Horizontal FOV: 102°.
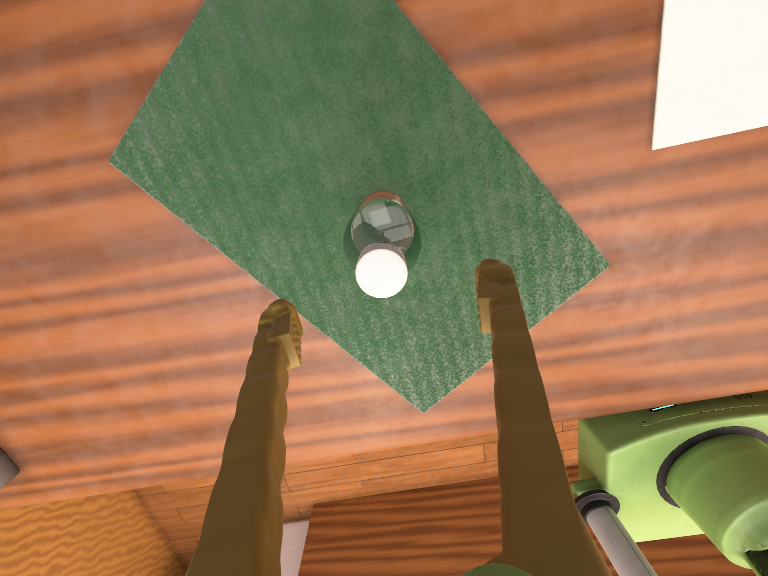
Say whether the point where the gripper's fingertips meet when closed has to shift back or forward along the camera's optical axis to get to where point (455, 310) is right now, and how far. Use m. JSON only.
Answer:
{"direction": "forward", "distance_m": 0.310}

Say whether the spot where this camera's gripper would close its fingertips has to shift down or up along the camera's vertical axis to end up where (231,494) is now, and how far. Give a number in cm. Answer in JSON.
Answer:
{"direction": "down", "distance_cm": 3.8}

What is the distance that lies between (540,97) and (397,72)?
0.591 ft

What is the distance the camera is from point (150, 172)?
413mm

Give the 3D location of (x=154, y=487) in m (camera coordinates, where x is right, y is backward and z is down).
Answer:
(-1.284, -1.753, 1.116)

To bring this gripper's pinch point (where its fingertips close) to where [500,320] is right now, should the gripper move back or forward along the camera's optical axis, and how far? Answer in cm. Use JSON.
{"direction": "back", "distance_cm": 6.1}

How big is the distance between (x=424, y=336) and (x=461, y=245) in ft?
0.507

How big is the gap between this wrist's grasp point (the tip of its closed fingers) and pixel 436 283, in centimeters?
30.5

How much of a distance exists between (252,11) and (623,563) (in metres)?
0.943

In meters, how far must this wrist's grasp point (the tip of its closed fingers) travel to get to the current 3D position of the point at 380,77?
0.328

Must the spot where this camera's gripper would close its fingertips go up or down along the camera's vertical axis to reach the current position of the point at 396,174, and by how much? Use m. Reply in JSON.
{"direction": "up", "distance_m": 0.156}

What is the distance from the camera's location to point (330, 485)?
1.747 meters

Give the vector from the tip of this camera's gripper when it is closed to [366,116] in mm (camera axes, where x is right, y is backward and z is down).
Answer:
(-23, -217, -220)

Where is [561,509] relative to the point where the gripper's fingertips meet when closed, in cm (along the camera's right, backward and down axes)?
(2.9, 12.1, 3.1)

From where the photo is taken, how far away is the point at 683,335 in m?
0.507

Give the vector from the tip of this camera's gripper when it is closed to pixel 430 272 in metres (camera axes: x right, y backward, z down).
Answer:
(0.068, -0.288, -0.029)

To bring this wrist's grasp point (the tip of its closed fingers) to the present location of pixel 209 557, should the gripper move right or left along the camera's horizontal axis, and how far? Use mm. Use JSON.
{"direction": "left", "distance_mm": 32}

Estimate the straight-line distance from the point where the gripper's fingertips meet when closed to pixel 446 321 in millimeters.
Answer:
334

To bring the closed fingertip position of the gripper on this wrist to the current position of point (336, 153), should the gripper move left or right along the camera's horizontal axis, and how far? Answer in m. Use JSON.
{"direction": "left", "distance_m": 0.062}

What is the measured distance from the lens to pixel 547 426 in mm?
68
